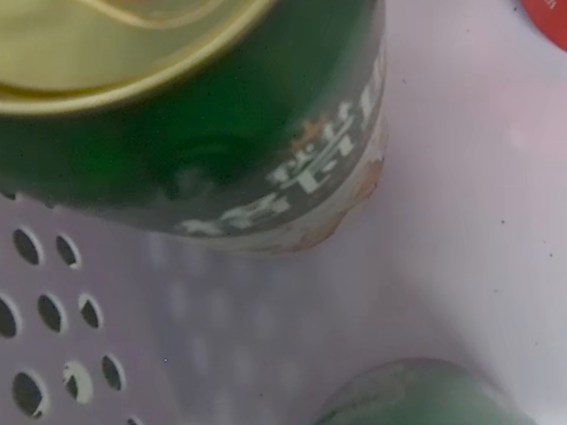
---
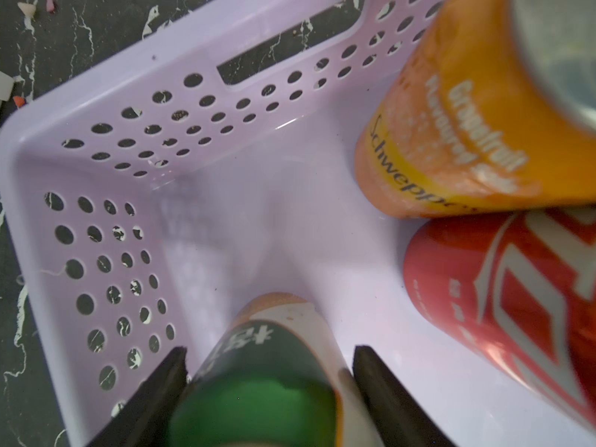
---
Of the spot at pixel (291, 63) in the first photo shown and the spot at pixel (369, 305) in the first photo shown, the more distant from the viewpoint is the spot at pixel (369, 305) in the first photo shown.
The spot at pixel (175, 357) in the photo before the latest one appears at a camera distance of 6.9 inches.
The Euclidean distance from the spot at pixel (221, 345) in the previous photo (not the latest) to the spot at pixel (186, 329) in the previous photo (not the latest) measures 0.4 inches.
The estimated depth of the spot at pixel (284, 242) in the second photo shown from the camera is 6.3 inches.
